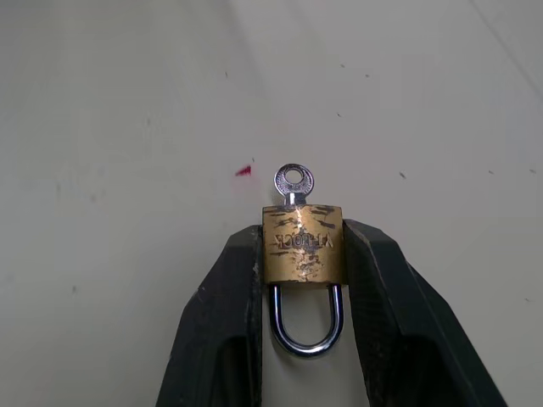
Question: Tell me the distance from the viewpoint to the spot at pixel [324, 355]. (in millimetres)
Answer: 94 millimetres

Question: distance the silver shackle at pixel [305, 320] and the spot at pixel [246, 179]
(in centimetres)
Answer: 5.4 centimetres

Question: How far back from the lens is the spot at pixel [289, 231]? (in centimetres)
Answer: 9.3 centimetres

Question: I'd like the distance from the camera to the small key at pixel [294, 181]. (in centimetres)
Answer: 11.8 centimetres

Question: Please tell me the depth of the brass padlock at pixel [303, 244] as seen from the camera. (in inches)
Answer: 3.6 inches

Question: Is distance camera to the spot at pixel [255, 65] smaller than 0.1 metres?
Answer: no

